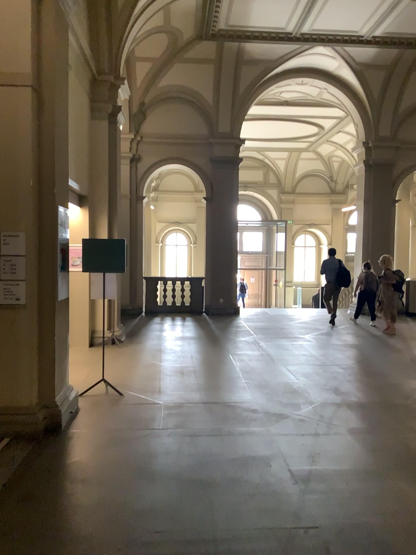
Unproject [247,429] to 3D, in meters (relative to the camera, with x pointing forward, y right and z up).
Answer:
(4.29, 0.37, -1.47)

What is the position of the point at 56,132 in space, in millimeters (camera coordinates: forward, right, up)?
(4297, -1408, 1298)

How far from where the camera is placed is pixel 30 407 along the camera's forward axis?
4250 millimetres

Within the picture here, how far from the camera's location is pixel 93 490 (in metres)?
3.17

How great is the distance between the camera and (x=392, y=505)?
304 cm

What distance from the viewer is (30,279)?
4.18 m

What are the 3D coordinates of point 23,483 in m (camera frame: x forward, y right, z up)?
(3.22, -1.28, -1.48)

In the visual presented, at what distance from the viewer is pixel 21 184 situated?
409 centimetres

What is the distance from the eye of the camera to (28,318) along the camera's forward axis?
4.18 meters

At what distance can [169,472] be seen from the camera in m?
3.43

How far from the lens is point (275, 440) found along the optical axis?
4.06 meters

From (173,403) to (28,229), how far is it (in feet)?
7.59

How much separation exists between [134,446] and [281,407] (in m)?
1.69

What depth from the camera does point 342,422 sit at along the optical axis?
4438 millimetres

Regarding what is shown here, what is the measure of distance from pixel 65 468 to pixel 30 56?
3.49 m

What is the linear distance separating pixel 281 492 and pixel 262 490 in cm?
13
